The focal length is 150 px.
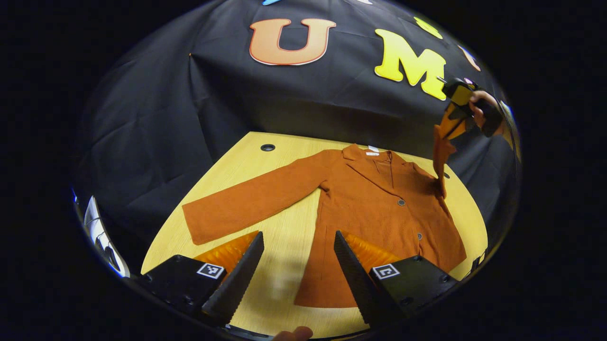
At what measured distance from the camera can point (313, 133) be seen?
0.592 meters

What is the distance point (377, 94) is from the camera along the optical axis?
40.3 centimetres

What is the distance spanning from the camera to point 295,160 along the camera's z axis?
1.534ft

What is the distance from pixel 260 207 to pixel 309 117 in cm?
40.6

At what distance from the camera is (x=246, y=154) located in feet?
1.604

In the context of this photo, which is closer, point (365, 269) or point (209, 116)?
point (365, 269)

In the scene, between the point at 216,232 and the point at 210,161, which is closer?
the point at 216,232

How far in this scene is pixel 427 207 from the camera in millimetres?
318

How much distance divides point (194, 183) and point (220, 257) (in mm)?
688

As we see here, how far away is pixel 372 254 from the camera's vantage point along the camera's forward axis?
92mm

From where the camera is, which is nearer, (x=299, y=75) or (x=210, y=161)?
(x=299, y=75)

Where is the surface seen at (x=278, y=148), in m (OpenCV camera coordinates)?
(-0.085, -0.104, 0.539)

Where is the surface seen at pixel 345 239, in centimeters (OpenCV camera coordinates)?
(4.0, 6.8, 12.2)

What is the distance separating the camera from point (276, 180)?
383 mm

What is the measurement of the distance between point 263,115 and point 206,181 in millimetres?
365

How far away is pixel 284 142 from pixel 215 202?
1.218 ft

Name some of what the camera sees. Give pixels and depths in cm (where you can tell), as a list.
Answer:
- garment (374, 208): 32.4 cm
- tabletop (289, 237): 25.9 cm
- booth wall (156, 113)

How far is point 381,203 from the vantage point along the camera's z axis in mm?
336
